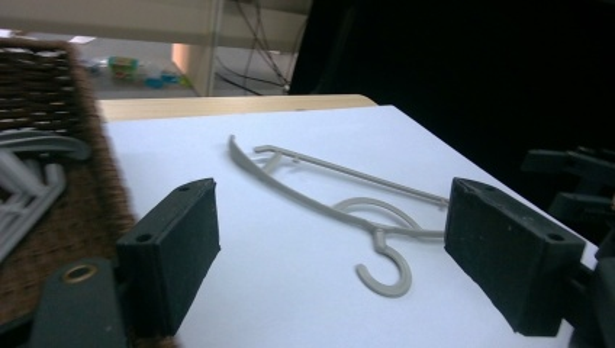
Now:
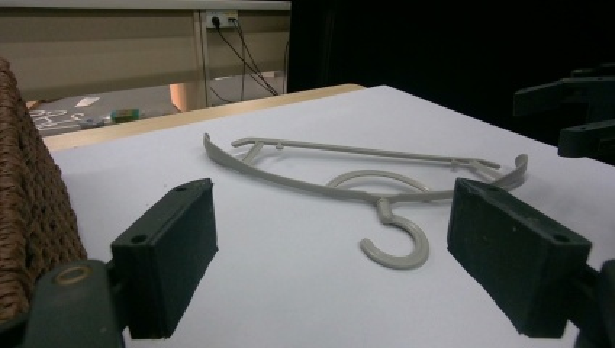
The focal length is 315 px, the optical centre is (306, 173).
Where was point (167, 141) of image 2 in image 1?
[192, 131]
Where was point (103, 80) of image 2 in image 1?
[109, 25]
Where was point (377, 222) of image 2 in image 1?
[372, 250]
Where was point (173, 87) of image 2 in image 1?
[176, 44]
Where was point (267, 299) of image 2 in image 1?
[278, 306]
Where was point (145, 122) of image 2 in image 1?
[164, 102]
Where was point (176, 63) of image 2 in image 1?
[186, 23]
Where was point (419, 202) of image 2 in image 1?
[409, 235]
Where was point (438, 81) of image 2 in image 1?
[439, 104]
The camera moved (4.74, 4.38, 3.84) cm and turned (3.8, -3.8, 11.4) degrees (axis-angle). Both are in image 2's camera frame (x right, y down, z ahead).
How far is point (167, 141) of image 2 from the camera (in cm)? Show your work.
Same point in image 1: (192, 131)
Lens distortion: small
With the camera's turn undone = (192, 131) rotated by (-3.8, 3.8, -11.4) degrees = (212, 173)
Disparity in x = 212 − 167 = 45 px
Pixels from centre = 212 − 306 = -94 px
Depth = (focal length × move right − pixels from centre × move ahead) ÷ disparity = (315 × 4.74 − (-94) × 3.84) ÷ 45 = (1493.1 − (-360.96)) ÷ 45 = 1854.06 ÷ 45 = 41.2 cm
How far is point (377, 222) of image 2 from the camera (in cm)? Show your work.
Same point in image 1: (372, 250)
Lens distortion: small
With the camera's turn undone = (372, 250) rotated by (-3.8, 3.8, -11.4) degrees = (412, 257)
Disparity in x = 412 − 377 = 35 px
Pixels from centre = 412 − 306 = 106 px
Depth = (focal length × move right − pixels from centre × move ahead) ÷ disparity = (315 × 4.74 − 106 × 3.84) ÷ 35 = (1493.1 − 407.04) ÷ 35 = 1086.06 ÷ 35 = 31.0 cm
